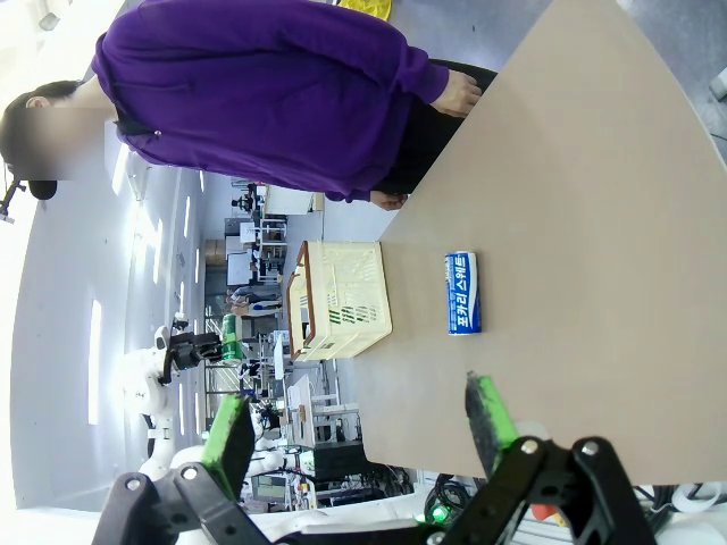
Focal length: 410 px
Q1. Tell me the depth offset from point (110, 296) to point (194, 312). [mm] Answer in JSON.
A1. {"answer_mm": 1606}

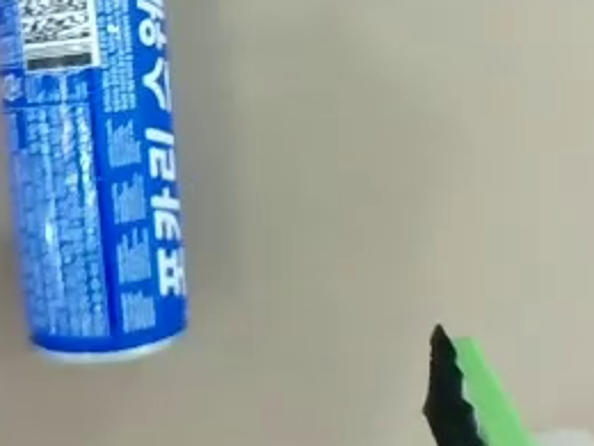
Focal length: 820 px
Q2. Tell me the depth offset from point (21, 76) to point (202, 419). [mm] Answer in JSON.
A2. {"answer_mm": 79}

